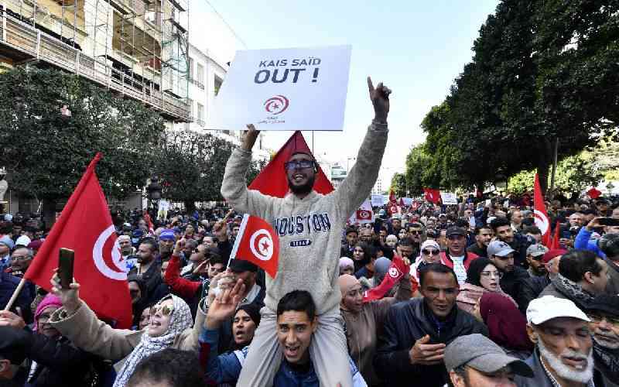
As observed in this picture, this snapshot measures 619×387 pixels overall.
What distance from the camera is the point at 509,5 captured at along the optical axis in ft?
73.5

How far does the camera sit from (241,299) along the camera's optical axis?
8.34 feet

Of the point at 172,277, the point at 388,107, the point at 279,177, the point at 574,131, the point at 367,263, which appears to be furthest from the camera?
the point at 574,131

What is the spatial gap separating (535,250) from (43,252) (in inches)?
205

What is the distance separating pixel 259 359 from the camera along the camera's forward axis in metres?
2.48

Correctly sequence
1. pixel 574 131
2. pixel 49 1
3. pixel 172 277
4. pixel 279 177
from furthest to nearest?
pixel 49 1 > pixel 574 131 > pixel 172 277 > pixel 279 177

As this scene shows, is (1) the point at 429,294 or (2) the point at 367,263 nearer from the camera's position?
(1) the point at 429,294

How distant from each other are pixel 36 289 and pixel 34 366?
2.30 meters

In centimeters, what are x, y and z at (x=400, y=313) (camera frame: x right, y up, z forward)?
(72, -94, 303)

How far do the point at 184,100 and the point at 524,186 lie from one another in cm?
3203

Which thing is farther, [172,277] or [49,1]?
[49,1]

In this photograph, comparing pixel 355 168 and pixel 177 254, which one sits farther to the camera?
pixel 177 254

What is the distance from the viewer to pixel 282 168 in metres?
3.71

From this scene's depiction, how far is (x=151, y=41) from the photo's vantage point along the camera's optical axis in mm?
33562

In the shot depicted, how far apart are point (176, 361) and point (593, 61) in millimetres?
16305

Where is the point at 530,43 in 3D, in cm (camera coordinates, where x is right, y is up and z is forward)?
(1100, 746, 1911)

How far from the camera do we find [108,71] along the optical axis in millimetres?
27438

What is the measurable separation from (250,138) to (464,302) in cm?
243

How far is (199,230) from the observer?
12242 mm

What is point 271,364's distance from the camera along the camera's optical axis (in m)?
2.50

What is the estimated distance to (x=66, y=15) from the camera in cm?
2495

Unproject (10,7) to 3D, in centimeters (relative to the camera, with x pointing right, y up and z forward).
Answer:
(-1574, 979, 2019)

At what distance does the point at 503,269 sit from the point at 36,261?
179 inches
